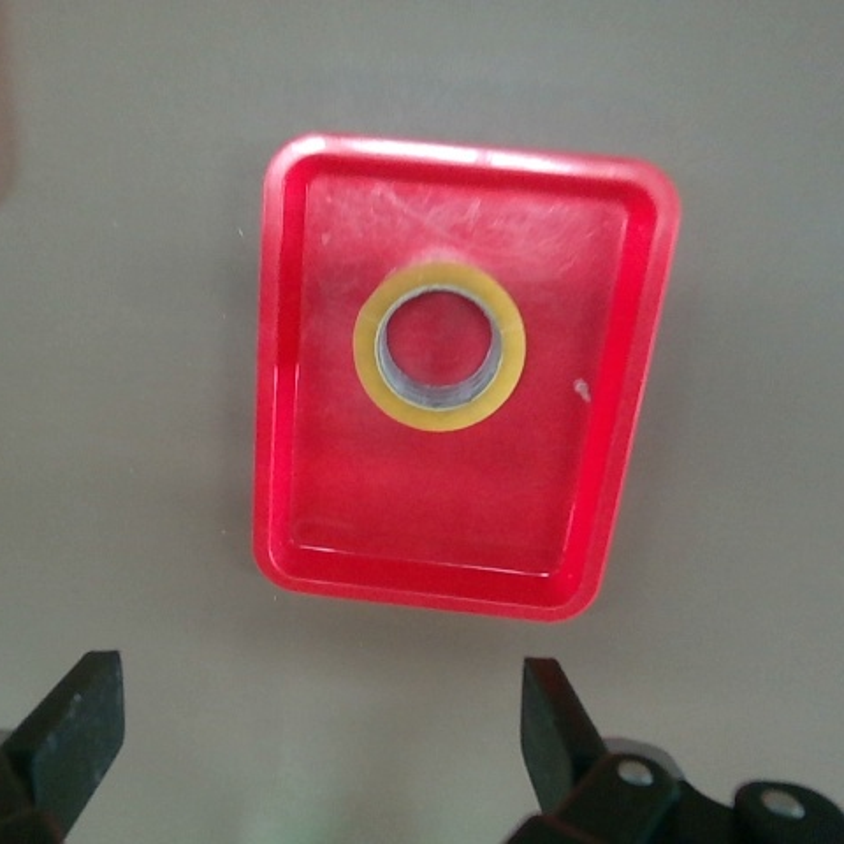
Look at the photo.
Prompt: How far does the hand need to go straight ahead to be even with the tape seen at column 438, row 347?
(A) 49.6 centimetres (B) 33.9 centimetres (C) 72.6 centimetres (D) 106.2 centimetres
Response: (B) 33.9 centimetres

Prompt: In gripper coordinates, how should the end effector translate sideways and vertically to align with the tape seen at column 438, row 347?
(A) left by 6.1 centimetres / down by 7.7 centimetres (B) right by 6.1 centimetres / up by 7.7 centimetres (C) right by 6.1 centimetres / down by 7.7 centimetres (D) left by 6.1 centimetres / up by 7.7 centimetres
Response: (B) right by 6.1 centimetres / up by 7.7 centimetres

